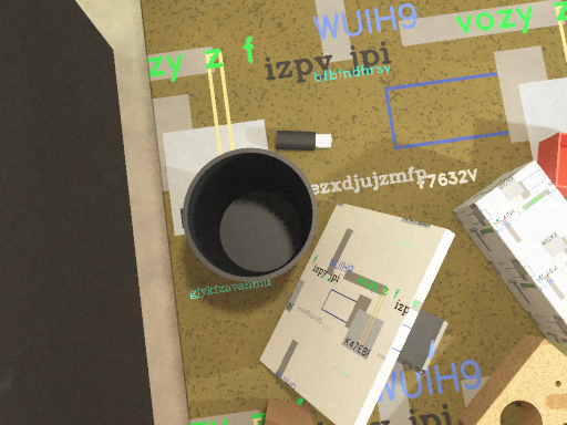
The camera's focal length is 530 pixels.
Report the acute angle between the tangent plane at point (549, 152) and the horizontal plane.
90 deg
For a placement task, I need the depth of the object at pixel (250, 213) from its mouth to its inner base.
14.6 centimetres
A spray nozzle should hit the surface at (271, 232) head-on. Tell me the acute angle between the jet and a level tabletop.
90 deg
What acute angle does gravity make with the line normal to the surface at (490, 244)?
90 deg
